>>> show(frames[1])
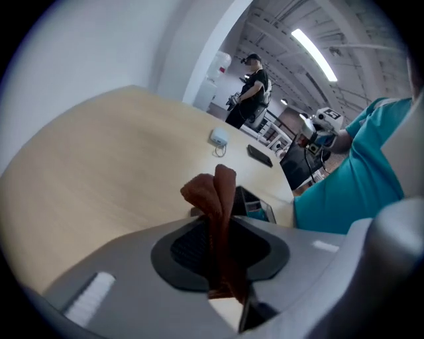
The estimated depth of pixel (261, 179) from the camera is 344mm.
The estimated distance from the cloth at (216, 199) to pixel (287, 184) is 495mm.
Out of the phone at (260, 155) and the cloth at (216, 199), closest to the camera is the cloth.
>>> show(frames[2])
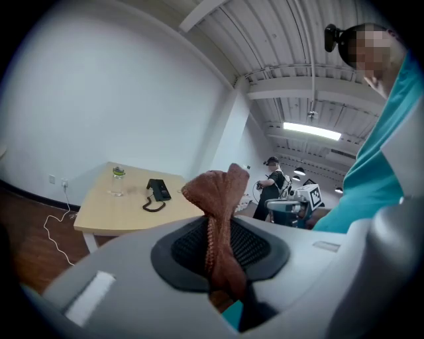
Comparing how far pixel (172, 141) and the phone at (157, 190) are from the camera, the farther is pixel (172, 141).
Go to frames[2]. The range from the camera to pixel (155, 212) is 504mm.
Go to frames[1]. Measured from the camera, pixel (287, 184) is 428mm away.
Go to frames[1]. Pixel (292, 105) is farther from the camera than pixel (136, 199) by 3485mm.
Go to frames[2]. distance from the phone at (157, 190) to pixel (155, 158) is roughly 715mm
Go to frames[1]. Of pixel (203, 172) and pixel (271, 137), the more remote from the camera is pixel (271, 137).
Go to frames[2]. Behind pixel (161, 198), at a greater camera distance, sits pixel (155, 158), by 572mm.
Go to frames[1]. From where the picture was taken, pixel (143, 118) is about 259mm away.
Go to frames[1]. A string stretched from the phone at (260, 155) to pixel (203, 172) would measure 319mm.
